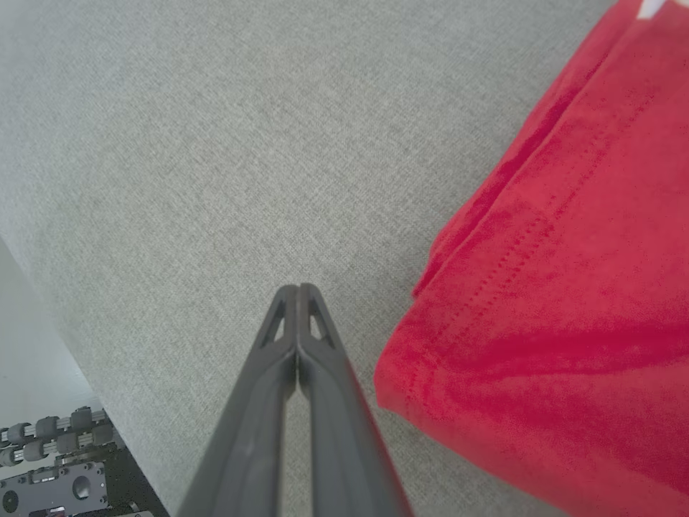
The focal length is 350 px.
distance the folded garment at (603,286) to point (64,148): 304 mm
depth at the folded garment at (603,286): 111 mm
point (685,66) distance from point (341,108): 122 mm
more remote of point (685,66) and point (183,430): point (183,430)
point (349,386) distance from viewpoint: 71 mm
